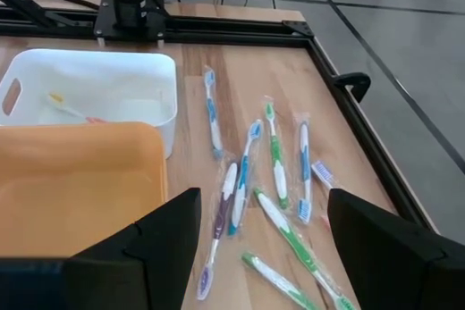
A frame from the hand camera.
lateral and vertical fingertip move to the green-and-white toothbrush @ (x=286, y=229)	right: 4.8 centimeters, down: 15.4 centimeters
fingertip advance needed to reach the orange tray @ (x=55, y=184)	20.7 centimeters
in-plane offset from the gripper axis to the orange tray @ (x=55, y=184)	left: 22.4 centimeters, down: 10.1 centimeters
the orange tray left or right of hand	left
